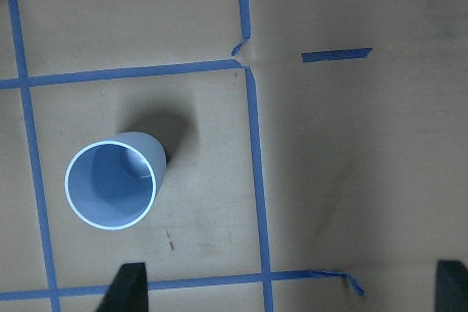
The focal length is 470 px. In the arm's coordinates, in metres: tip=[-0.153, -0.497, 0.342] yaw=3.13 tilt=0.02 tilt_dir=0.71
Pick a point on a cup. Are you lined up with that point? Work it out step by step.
Cup: pixel (113, 178)
Spot straight below the gripper: (273, 112)
Error right in the picture ≈ -0.167 m
Error up in the picture ≈ -0.065 m
Picture right, in the arm's axes = (cos(yaw), sin(yaw)) = (cos(3.13), sin(3.13)) = (-1.000, 0.012)
Picture up, in the arm's axes = (-sin(yaw), cos(yaw)) = (-0.012, -1.000)
Move = error right × picture right + error up × picture up = -0.167 × (-1.000, 0.012) + (-0.065) × (-0.012, -1.000) = (0.168, 0.063) m
Target = tip + move = (-0.153, -0.497) + (0.168, 0.063) = (0.015, -0.434) m
Distance to move = √(0.168² + 0.063²) = 0.179 m
Lined up (within 0.02 m)? 0.179 ≥ 0.02, so no
